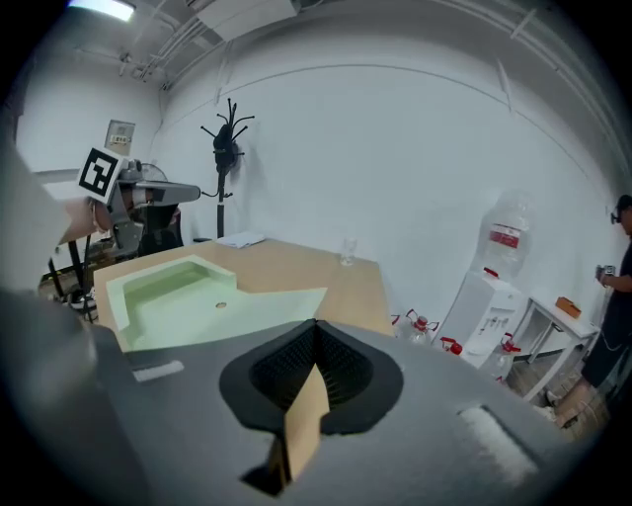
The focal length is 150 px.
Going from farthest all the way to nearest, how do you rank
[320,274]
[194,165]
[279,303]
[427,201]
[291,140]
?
[194,165] → [291,140] → [427,201] → [320,274] → [279,303]

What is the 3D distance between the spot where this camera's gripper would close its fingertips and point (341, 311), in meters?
0.32

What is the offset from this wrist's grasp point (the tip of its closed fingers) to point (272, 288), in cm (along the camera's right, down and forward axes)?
(-13.5, 7.6, 35.5)

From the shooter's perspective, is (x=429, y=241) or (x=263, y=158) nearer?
(x=429, y=241)

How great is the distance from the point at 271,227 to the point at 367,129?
35.06 inches

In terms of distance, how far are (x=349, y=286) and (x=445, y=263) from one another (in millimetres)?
675

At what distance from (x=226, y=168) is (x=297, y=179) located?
52.1cm

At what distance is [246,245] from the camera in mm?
812

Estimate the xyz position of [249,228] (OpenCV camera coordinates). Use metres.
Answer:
(-0.525, -0.152, 1.113)

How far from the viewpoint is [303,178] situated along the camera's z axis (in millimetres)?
894

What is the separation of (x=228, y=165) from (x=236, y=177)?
0.600 feet

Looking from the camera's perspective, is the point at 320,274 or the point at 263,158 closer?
the point at 320,274

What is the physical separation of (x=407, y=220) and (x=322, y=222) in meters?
0.50

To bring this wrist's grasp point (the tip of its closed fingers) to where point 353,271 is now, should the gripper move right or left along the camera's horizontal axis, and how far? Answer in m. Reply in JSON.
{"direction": "right", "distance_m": 0.181}

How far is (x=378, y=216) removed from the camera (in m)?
0.81

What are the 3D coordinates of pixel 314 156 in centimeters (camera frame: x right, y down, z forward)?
(-1.0, -56.6, 84.3)

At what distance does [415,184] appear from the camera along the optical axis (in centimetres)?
70.2

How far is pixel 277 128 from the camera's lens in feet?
2.86

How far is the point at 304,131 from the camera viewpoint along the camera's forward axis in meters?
0.82

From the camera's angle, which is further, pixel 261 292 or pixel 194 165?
pixel 194 165

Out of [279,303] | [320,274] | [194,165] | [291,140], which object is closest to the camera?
[279,303]

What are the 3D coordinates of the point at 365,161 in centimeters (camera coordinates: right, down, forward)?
(28.3, -49.2, 75.9)

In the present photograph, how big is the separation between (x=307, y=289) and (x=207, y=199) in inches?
53.69

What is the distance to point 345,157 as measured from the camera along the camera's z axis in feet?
2.59

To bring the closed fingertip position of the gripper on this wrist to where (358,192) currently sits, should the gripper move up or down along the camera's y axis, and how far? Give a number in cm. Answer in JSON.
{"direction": "up", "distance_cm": 37.3}

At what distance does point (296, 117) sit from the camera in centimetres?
81.5

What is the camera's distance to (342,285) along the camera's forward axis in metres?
0.55
